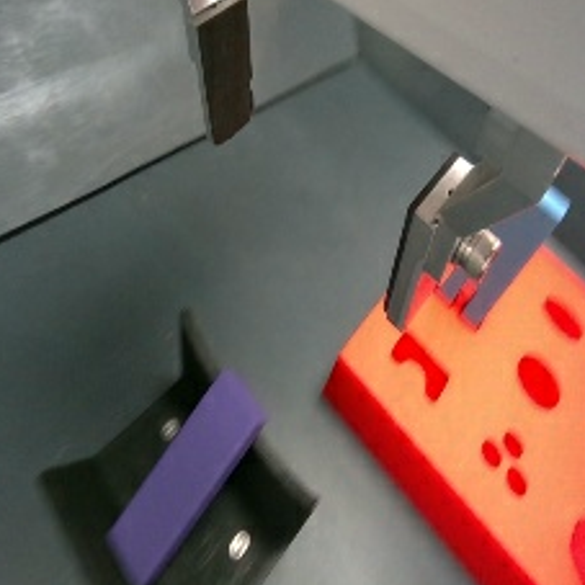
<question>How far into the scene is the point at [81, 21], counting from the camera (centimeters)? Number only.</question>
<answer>35.5</answer>
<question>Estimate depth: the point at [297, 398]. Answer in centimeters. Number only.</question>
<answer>32.7</answer>
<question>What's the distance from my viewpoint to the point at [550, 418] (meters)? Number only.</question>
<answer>0.308</answer>
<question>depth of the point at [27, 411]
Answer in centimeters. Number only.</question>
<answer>27.9</answer>
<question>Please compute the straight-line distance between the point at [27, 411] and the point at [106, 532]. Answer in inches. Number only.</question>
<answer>3.8</answer>
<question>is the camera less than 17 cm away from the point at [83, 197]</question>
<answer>no</answer>
